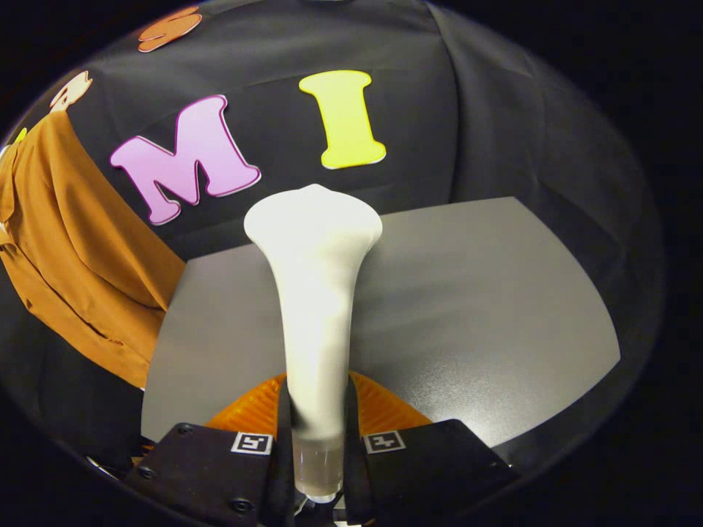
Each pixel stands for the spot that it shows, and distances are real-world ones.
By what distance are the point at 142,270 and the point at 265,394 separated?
0.237 meters

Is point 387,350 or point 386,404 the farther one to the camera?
point 387,350

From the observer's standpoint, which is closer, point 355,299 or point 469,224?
point 355,299

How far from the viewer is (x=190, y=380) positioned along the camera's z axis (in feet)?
0.544

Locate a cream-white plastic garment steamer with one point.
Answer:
(314,293)

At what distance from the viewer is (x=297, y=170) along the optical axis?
54.0 centimetres

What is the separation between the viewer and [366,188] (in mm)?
626

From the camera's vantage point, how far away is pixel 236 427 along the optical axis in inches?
2.65

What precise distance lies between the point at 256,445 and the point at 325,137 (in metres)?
0.597

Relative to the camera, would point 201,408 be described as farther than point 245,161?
No

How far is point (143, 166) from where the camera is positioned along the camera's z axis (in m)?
0.393

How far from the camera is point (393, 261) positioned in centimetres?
23.7

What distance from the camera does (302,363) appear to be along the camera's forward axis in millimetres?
114

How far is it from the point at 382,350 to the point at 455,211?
0.215 meters

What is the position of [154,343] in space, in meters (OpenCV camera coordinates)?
(-0.248, 0.117, 0.213)

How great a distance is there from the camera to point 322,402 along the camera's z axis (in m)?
0.103

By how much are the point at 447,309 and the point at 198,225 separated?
686 mm

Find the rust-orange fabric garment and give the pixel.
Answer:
(65, 241)

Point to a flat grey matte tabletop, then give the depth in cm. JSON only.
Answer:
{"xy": [490, 293], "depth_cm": 19.4}

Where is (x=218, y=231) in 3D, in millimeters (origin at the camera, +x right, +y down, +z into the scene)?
(-392, -114, 632)
